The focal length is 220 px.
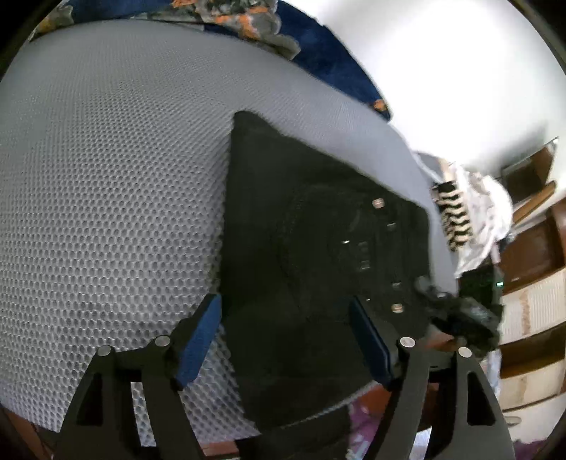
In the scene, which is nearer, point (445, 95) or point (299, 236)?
point (299, 236)

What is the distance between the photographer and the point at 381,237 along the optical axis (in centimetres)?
20.6

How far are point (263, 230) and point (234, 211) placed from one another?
2.4 cm

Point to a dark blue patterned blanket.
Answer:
[318,53]

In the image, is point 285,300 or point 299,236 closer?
point 285,300

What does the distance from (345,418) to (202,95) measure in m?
0.376

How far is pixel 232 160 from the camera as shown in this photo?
15.4cm

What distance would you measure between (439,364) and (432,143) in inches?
39.01

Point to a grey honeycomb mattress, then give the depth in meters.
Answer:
(106, 198), 0.114 meters

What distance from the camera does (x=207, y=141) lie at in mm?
179

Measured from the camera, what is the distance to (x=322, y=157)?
18.8 cm

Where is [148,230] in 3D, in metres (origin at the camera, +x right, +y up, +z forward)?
(-0.092, 0.007, 0.127)

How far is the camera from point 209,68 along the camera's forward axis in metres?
0.218

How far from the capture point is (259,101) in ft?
0.801

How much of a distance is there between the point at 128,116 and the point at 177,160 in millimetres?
77

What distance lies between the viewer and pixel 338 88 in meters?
0.414

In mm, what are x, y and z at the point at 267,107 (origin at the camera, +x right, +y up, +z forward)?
(-22, 175, 248)

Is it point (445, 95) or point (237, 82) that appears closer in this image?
point (237, 82)

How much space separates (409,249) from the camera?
226mm
